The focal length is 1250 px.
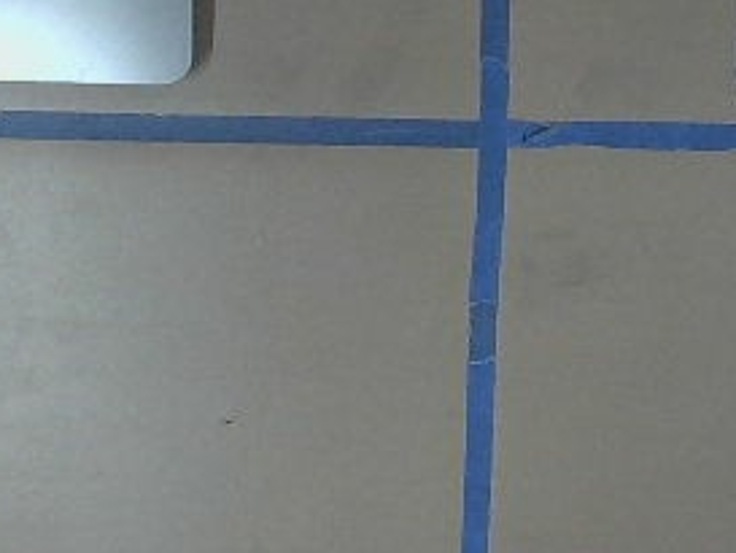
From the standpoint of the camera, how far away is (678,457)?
474mm

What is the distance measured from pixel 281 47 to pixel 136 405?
143 mm

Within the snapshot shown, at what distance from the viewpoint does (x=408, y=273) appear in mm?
456

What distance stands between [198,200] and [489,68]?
0.114 metres

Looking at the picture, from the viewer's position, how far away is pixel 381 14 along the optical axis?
43.3 centimetres

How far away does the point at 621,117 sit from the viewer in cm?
44.2

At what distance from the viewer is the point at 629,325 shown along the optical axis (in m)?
0.461

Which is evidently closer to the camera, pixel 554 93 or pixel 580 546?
pixel 554 93

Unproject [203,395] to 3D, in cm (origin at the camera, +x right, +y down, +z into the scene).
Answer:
(-6.1, 4.4, 46.7)

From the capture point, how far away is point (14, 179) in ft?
1.464

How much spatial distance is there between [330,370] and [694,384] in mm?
134

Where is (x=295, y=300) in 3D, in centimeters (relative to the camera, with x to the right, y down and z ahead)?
(-2.7, 0.9, 45.8)

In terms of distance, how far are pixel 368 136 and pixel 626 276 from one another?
107mm

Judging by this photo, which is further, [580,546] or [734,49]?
[580,546]

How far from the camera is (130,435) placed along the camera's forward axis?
471 millimetres

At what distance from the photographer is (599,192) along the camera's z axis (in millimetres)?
449

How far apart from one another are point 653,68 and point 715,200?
0.053 m

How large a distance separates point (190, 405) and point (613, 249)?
0.165 m

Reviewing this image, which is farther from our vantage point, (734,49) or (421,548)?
(421,548)

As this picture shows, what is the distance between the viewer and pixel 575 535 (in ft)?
1.579

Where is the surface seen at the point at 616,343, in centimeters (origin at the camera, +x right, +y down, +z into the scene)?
(9.1, 2.5, 46.3)
